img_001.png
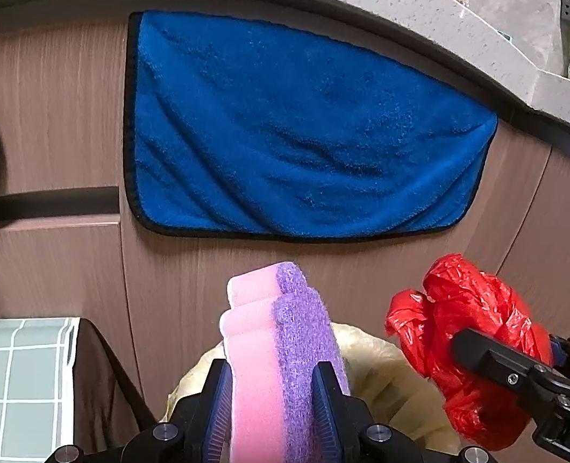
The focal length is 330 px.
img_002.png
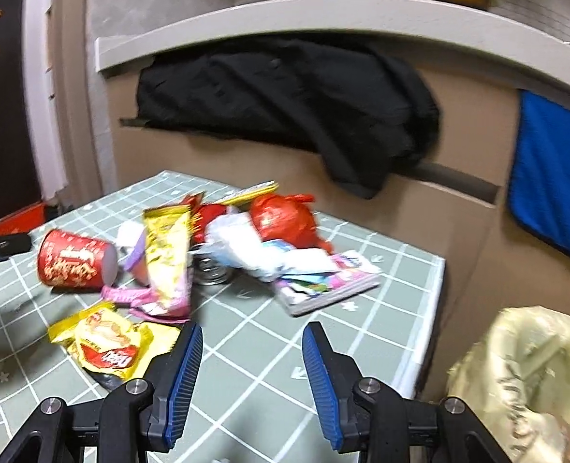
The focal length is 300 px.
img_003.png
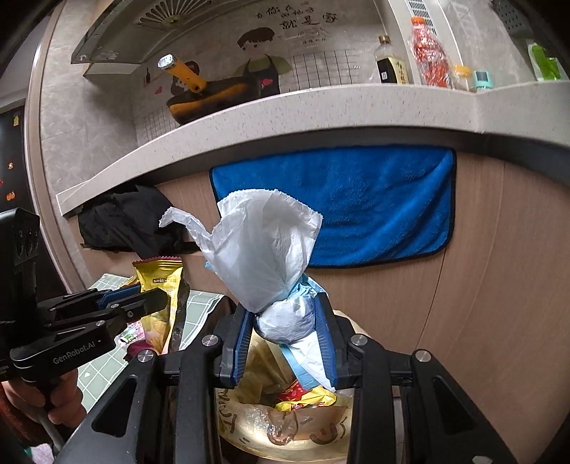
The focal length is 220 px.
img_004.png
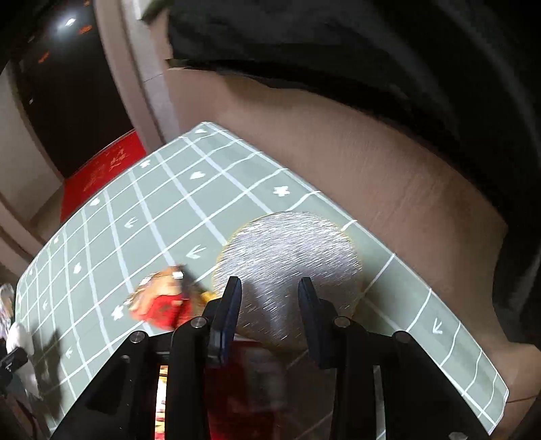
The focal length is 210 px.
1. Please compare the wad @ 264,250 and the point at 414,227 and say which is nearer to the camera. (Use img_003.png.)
wad @ 264,250
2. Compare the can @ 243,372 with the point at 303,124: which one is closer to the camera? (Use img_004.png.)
can @ 243,372
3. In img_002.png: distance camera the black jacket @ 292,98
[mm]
412
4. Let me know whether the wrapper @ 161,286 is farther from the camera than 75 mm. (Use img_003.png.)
yes
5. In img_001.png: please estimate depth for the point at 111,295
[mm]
265
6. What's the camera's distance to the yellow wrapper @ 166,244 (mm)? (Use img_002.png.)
258
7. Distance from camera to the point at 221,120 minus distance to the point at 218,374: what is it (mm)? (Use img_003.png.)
199
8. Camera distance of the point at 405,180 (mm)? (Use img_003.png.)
243
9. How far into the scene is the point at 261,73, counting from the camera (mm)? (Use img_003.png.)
699
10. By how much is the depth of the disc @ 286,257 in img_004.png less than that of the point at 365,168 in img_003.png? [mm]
108
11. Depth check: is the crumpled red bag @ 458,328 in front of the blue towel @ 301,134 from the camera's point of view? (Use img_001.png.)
yes
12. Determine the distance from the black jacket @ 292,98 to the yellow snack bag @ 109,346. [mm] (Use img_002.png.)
393
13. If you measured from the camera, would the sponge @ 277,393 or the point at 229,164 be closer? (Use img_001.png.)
sponge @ 277,393
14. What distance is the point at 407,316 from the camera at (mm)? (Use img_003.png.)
342
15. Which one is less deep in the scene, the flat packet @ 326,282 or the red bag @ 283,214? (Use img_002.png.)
flat packet
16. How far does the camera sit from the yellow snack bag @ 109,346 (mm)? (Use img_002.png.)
201
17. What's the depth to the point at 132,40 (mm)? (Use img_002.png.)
526
